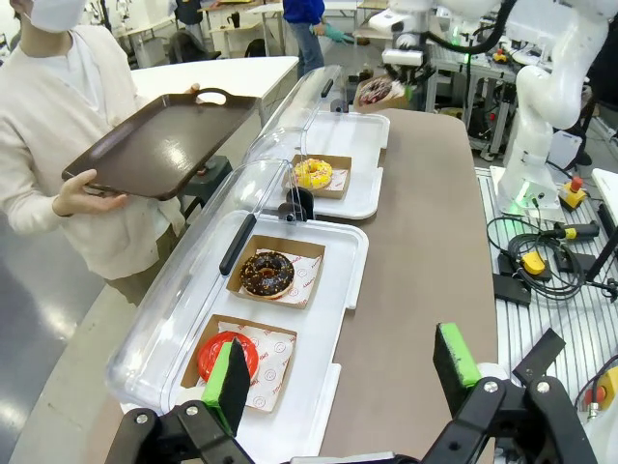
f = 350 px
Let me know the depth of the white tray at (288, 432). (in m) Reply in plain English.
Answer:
Seen from the camera, the white tray at (288, 432) lies at a depth of 0.424m.
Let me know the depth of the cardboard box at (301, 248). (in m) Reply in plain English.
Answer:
Seen from the camera, the cardboard box at (301, 248) lies at a depth of 0.637m.
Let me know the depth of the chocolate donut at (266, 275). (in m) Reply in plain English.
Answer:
Seen from the camera, the chocolate donut at (266, 275) lies at a depth of 0.587m.
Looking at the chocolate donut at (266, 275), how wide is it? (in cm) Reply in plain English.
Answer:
A gripper closing on the chocolate donut at (266, 275) needs an opening of about 9.4cm.
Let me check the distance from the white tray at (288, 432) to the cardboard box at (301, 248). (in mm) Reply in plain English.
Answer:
The real-world distance between the white tray at (288, 432) and the cardboard box at (301, 248) is approximately 324mm.
